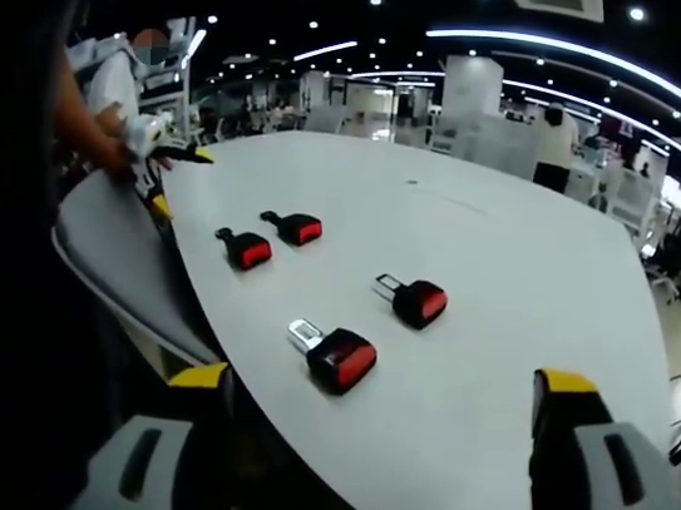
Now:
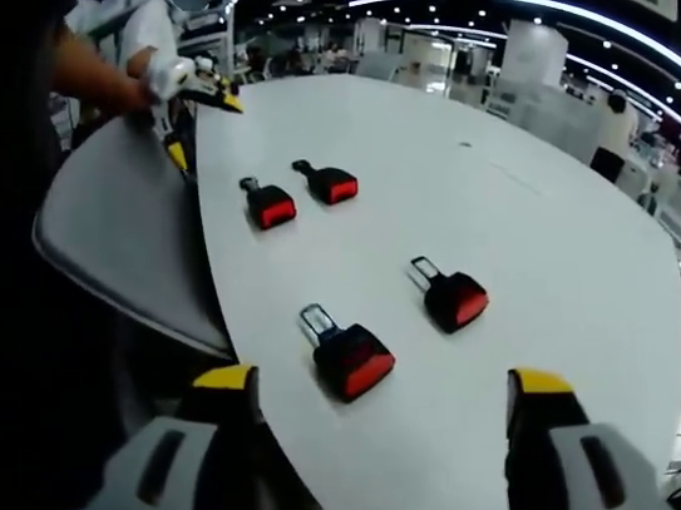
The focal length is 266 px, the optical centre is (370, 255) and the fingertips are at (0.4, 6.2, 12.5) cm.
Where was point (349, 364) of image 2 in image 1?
[337, 358]
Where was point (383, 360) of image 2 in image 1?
[365, 352]
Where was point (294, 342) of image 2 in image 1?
[286, 354]
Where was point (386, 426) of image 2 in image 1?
[377, 414]
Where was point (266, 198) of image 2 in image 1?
[243, 243]
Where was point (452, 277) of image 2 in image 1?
[412, 285]
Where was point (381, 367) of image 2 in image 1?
[365, 359]
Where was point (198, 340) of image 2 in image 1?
[200, 359]
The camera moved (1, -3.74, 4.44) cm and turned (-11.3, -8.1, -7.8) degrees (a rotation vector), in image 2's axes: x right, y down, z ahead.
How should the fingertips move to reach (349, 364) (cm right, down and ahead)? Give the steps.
Match in image 1: (337, 358)
Lens distortion: small
Corrected for the turn = (337, 358) rotated by (11.3, 8.1, 7.8) degrees = (366, 298)
Shift in y = 298 − 364 = -66 px
Pixels from centre = 298 − 255 = 43 px
Depth = (focal length × move down − pixels from centre × move ahead) / shift = (266 × (-3.74) − 43 × 4.44) / (-66) = (-994.84 − 190.92) / (-66) = -1185.76 / (-66) = 18.0 cm
Right of the camera ≈ -1.6 cm
Down from the camera ≈ 7.9 cm
Offset = (right, down, depth) − fingertips = (-1.6, 7.9, 18.0) − (0.4, 6.2, 12.5) = (-2.0, 1.7, 5.5) cm
Would the fingertips close on that exact spot? no
